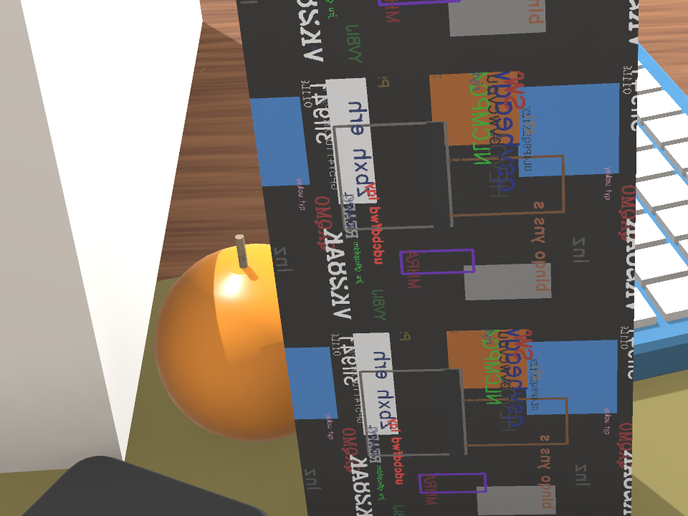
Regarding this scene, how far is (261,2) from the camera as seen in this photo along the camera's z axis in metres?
0.341

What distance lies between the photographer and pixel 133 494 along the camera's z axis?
453 mm

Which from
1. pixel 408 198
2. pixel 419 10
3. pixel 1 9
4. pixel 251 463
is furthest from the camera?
pixel 251 463

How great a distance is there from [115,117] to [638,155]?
0.185m

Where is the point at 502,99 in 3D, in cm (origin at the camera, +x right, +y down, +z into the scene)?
(3.5, -3.5, 35.0)

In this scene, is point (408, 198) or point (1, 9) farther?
point (1, 9)

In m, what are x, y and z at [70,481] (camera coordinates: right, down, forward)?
(-0.078, 0.064, 0.459)

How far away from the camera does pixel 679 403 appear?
476mm

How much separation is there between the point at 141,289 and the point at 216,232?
0.195 ft

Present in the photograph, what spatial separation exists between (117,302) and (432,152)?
15.8 cm

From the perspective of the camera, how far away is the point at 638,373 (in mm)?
483

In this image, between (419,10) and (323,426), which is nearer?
(419,10)

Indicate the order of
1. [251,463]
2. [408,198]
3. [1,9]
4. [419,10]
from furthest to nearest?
1. [251,463]
2. [1,9]
3. [408,198]
4. [419,10]

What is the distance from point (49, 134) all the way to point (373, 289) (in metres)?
0.097

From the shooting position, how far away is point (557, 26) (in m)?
0.339

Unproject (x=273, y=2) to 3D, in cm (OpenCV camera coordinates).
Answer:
(-1.5, -5.4, 34.1)

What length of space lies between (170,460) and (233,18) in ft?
0.984

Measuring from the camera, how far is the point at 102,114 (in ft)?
1.579

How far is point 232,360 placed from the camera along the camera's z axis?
446mm

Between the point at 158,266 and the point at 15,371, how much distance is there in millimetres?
112

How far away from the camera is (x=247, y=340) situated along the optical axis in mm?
445

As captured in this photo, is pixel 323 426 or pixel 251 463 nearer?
pixel 323 426

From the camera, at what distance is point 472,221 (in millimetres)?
368
